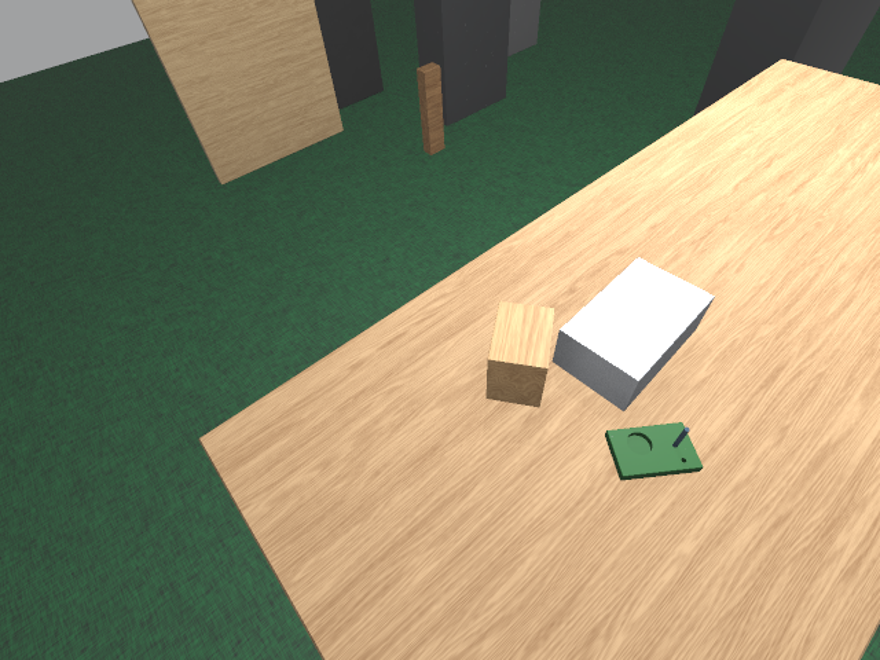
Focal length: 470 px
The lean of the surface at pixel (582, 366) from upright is 0 deg.
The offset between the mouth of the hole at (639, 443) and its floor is 0.7 cm.
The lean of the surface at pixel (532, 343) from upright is 90 deg.
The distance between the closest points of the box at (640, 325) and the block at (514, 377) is 0.8 cm.
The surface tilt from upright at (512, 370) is 1 deg.
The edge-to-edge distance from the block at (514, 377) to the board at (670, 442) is 7.2 cm.
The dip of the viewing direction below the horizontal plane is 51 deg.
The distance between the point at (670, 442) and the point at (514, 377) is 16.9 cm.
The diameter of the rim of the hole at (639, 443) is 2.5 cm.
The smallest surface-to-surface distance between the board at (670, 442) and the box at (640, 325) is 2.4 cm.
